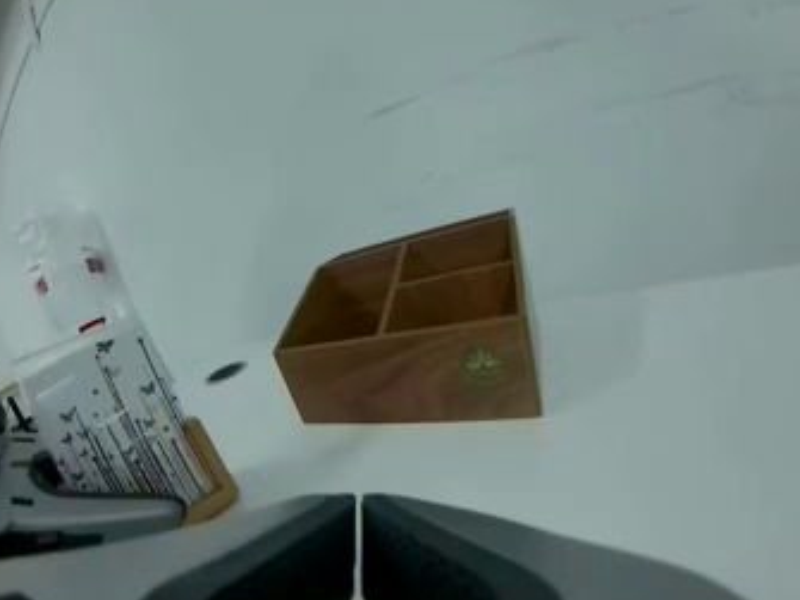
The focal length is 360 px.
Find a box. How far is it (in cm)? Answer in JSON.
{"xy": [416, 333], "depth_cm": 23.0}
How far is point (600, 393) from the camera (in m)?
0.213
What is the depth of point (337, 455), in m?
0.258
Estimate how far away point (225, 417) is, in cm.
38.6
